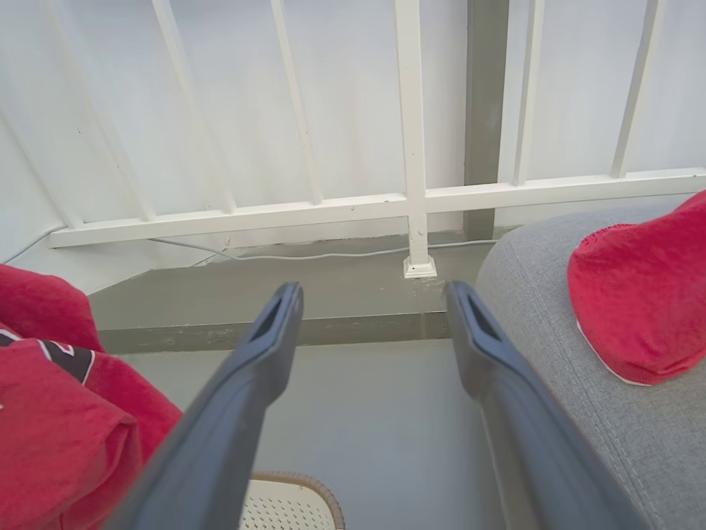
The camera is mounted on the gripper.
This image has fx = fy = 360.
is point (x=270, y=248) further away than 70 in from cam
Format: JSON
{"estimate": false}
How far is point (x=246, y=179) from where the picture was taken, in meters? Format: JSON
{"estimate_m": 1.009}
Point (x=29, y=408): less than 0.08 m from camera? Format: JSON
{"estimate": false}
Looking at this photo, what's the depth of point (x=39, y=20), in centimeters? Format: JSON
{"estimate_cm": 70.3}
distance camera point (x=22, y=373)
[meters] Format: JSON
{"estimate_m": 0.189}
